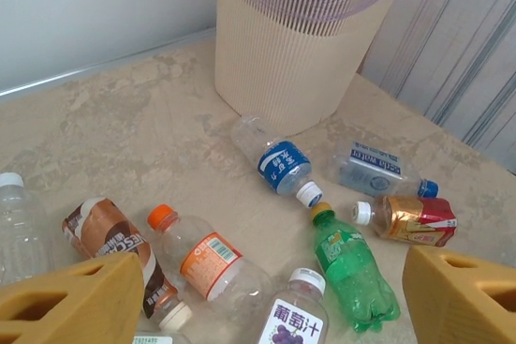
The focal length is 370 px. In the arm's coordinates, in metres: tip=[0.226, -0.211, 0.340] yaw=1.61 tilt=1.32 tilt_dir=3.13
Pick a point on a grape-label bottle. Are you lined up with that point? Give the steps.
Grape-label bottle: pixel (294, 325)
Where the gripper would land if it went straight down: below the picture
Gap right in the picture ≈ 0.081 m
Gap up in the picture ≈ 0.097 m
Picture right, in the arm's axes = (cos(yaw), sin(yaw)) = (cos(1.61), sin(1.61)) = (-0.039, 0.999)
Picture up, in the arm's axes = (-sin(yaw), cos(yaw)) = (-0.999, -0.039)
Move = gap right × picture right + gap up × picture up = 0.081 × (-0.039, 0.999) + 0.097 × (-0.999, -0.039) = (-0.100, 0.077) m
Goal = tip + move = (0.226, -0.211) + (-0.100, 0.077) = (0.126, -0.134) m
Length of the move = √((-0.100)² + 0.077²) = 0.126 m
Lined up (within 0.02 m)? 0.126 ≥ 0.02, so no
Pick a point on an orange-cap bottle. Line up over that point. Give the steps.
Orange-cap bottle: pixel (205, 260)
Where the gripper would land if it went straight down: below the picture
Gap right in the picture ≈ -0.014 m
Gap up in the picture ≈ 0.147 m
Picture right, in the arm's axes = (cos(yaw), sin(yaw)) = (cos(1.61), sin(1.61)) = (-0.039, 0.999)
Picture up, in the arm's axes = (-sin(yaw), cos(yaw)) = (-0.999, -0.039)
Move = gap right × picture right + gap up × picture up = -0.014 × (-0.039, 0.999) + 0.147 × (-0.999, -0.039) = (-0.146, -0.020) m
Goal = tip + move = (0.226, -0.211) + (-0.146, -0.020) = (0.080, -0.231) m
Length of the move = √((-0.146)² + (-0.020)²) = 0.147 m
Lined up already (within 0.02 m)? 0.147 ≥ 0.02, so no
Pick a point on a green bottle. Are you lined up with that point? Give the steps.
Green bottle: pixel (355, 269)
Where the gripper would land if it went straight down: below the picture
Gap right in the picture ≈ 0.150 m
Gap up in the picture ≈ 0.157 m
Picture right, in the arm's axes = (cos(yaw), sin(yaw)) = (cos(1.61), sin(1.61)) = (-0.039, 0.999)
Picture up, in the arm's axes = (-sin(yaw), cos(yaw)) = (-0.999, -0.039)
Move = gap right × picture right + gap up × picture up = 0.150 × (-0.039, 0.999) + 0.157 × (-0.999, -0.039) = (-0.163, 0.144) m
Goal = tip + move = (0.226, -0.211) + (-0.163, 0.144) = (0.063, -0.067) m
Length of the move = √((-0.163)² + 0.144²) = 0.217 m
Lined up (within 0.02 m)? 0.217 ≥ 0.02, so no
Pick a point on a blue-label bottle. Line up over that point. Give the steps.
Blue-label bottle: pixel (280, 161)
Where the gripper would land if it went straight down: below the picture
Gap right in the picture ≈ 0.066 m
Gap up in the picture ≈ 0.296 m
Picture right, in the arm's axes = (cos(yaw), sin(yaw)) = (cos(1.61), sin(1.61)) = (-0.039, 0.999)
Picture up, in the arm's axes = (-sin(yaw), cos(yaw)) = (-0.999, -0.039)
Move = gap right × picture right + gap up × picture up = 0.066 × (-0.039, 0.999) + 0.296 × (-0.999, -0.039) = (-0.298, 0.054) m
Goal = tip + move = (0.226, -0.211) + (-0.298, 0.054) = (-0.072, -0.157) m
Length of the move = √((-0.298)² + 0.054²) = 0.303 m
Lined up already (within 0.02 m)? 0.303 ≥ 0.02, so no
